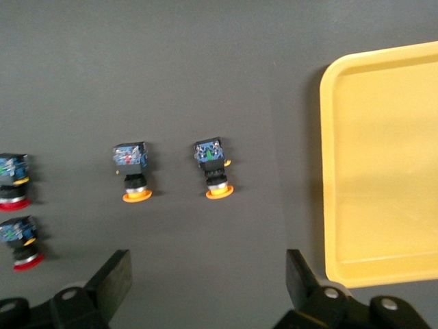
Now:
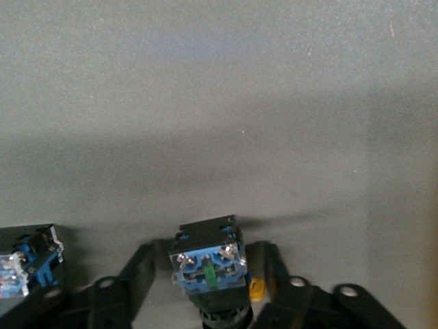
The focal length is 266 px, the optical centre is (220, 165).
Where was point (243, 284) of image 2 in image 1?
[220, 158]
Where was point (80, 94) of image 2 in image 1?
[157, 86]
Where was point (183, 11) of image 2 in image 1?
[197, 55]
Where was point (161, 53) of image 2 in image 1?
[188, 70]
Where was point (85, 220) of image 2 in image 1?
[155, 138]
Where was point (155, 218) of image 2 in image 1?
[185, 137]
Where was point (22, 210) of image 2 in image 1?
[130, 134]
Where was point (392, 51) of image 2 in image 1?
[275, 69]
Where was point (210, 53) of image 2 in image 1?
[207, 70]
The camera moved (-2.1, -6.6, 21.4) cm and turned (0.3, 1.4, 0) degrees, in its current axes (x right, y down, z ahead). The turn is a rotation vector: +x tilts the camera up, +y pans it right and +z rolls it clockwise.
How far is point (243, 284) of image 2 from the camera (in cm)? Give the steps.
Same point in image 1: (220, 158)
Lens distortion: small
With the camera's turn undone = (220, 158) rotated by (-0.3, -1.4, 0) degrees = (213, 159)
Parallax in y = 159 - 284 = -125 px
Pixels from centre = 159 - 165 = -6 px
Depth = (focal length × move down - pixels from centre × move ahead) / parallax = (266 × (-6.6) - (-6) × 21.4) / (-125) = (-1755.6 - (-128.4)) / (-125) = -1627.2 / (-125) = 13.0 cm
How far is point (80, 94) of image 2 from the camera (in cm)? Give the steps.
Same point in image 1: (157, 86)
Lens distortion: small
With the camera's turn undone = (157, 86) rotated by (-0.3, -1.4, 0) degrees = (150, 87)
Parallax in x = 150 - 80 = 70 px
Pixels from centre = 150 - 220 = -70 px
Depth = (focal length × move right - pixels from centre × move ahead) / parallax = (266 × (-2.1) - (-70) × 21.4) / 70 = (-558.6 - (-1498)) / 70 = 939.4 / 70 = 13.4 cm
